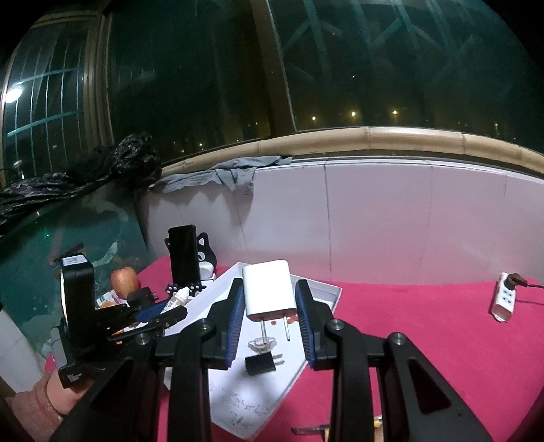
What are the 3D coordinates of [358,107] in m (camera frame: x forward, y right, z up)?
(0.430, 0.226, 0.309)

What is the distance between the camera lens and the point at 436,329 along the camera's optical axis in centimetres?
24.4

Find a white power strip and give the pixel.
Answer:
(504, 300)

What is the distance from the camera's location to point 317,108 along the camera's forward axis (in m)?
0.452

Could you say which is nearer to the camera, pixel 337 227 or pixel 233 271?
pixel 337 227

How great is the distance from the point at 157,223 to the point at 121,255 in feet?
0.525

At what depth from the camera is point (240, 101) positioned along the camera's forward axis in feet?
1.483

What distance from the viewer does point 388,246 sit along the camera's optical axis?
1.165 feet

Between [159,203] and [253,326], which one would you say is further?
[159,203]

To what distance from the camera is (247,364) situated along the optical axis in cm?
26.5

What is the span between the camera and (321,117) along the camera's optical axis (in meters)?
0.461

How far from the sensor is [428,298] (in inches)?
12.23

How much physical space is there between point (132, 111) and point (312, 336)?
3.100ft

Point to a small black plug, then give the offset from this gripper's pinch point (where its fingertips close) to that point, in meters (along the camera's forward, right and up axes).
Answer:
(259, 364), offset (0.133, -0.016, -0.163)

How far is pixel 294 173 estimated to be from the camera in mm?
374

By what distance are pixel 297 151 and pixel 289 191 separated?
0.083 meters

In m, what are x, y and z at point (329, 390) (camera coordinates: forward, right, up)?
(0.219, 0.084, -0.225)

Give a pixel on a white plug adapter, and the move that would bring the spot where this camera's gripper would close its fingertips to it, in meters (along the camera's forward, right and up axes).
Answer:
[268,292], offset (-0.024, -0.002, 0.004)

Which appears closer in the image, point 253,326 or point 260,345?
point 260,345

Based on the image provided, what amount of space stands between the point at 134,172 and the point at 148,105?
32.8 centimetres
